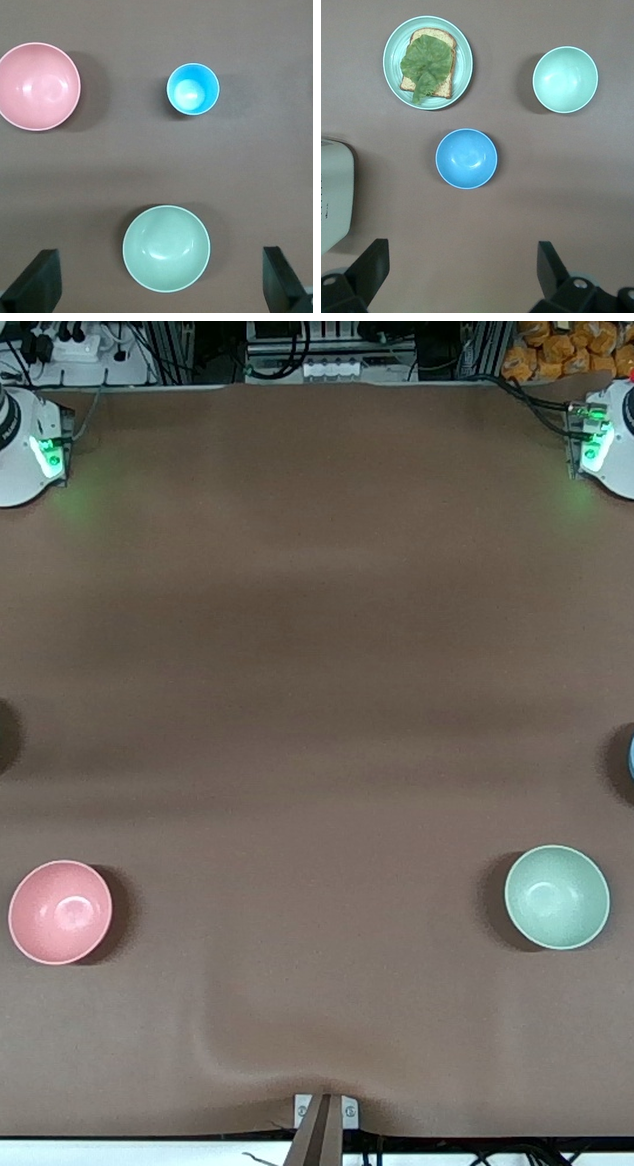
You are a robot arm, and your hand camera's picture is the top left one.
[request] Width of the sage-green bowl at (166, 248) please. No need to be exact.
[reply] roughly 5 in
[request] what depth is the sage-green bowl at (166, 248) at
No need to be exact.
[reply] roughly 23 in
